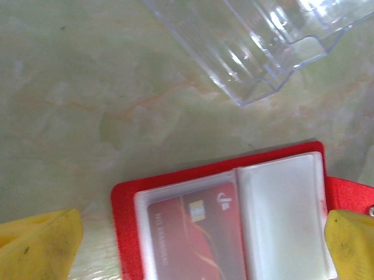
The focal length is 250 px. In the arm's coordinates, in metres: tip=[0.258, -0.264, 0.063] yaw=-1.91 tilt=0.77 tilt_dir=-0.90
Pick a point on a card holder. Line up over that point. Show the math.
Card holder: pixel (281, 212)
Where the gripper would land: (167, 192)
Offset right in the image ≈ 0.081 m
Offset up in the image ≈ -0.017 m
Image right, in the arm's axes = (cos(yaw), sin(yaw)) = (cos(-1.91), sin(-1.91)) = (-0.333, -0.943)
Image up, in the arm's axes = (-sin(yaw), cos(yaw)) = (0.943, -0.333)
Move = offset right · image right + offset up · image up = 0.081 · (-0.333, -0.943) + (-0.017) · (0.943, -0.333) = (-0.043, -0.071) m
New position = tip + move = (0.258, -0.264) + (-0.043, -0.071) = (0.215, -0.335) m
Length of the move = √((-0.043)² + (-0.071)²) = 0.083 m
Lined up before moving (within 0.02 m)? 0.083 ≥ 0.02, so no
